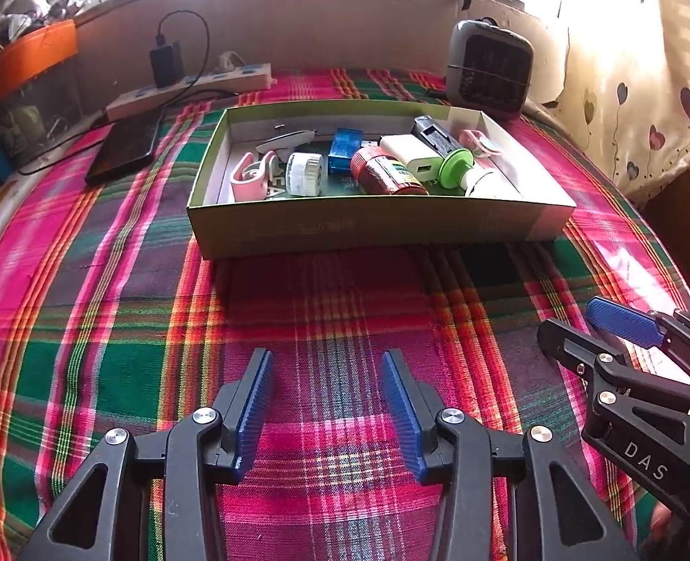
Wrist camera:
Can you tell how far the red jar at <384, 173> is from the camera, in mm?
Approximately 173 mm
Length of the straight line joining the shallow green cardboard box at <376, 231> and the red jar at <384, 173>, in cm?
Approximately 4.1 cm
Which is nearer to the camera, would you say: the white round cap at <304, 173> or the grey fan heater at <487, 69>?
The white round cap
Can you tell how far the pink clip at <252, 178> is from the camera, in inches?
Approximately 7.3 in
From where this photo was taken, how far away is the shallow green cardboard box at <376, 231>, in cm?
Approximately 15.8 cm
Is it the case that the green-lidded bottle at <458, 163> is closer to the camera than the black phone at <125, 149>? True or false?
True
